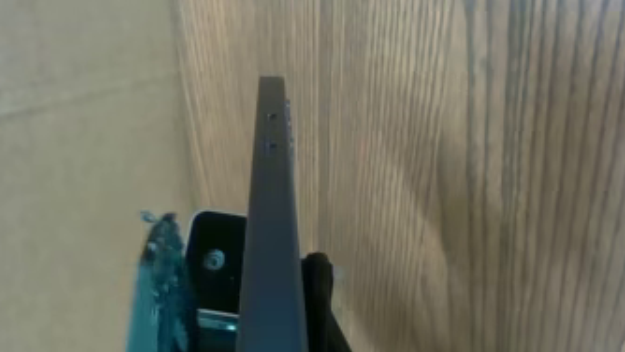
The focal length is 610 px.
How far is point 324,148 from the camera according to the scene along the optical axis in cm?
41.0

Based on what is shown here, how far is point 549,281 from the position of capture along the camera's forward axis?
1.034 feet

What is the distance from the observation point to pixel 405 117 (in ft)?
1.150

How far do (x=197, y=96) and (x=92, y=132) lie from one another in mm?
89

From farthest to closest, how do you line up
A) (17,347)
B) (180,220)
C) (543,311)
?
(180,220) → (17,347) → (543,311)

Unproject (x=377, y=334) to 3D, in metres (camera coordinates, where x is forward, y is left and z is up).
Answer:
(0.435, -0.046, -0.115)

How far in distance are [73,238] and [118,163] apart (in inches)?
2.86

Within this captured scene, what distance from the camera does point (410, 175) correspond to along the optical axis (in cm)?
36.3

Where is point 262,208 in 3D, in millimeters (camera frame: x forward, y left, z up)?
(116, 10, -6)

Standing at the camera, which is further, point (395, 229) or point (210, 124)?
point (210, 124)

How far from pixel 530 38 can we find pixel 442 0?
50 millimetres

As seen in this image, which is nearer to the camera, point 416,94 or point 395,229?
point 416,94

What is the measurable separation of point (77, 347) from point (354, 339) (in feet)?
0.847

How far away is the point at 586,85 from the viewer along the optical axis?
0.271 metres

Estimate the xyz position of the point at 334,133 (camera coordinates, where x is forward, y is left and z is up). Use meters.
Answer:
(0.399, -0.013, 0.027)

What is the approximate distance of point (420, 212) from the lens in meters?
0.366

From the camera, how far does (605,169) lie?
0.276 metres

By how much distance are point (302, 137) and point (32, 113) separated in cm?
19.7

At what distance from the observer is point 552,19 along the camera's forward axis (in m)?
0.273

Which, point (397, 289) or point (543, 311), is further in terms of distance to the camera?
point (397, 289)

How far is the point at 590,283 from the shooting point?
299 millimetres

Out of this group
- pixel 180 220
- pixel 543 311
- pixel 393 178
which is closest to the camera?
pixel 543 311

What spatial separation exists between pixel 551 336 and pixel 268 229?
0.266 m
